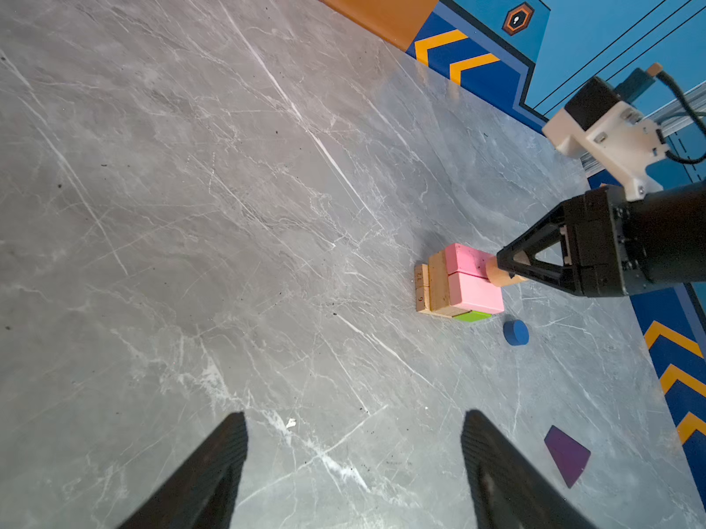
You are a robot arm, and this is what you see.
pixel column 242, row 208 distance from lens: 268 millimetres
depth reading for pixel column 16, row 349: 176 millimetres
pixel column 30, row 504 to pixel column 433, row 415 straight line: 286 millimetres
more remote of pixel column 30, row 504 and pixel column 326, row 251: pixel column 326, row 251
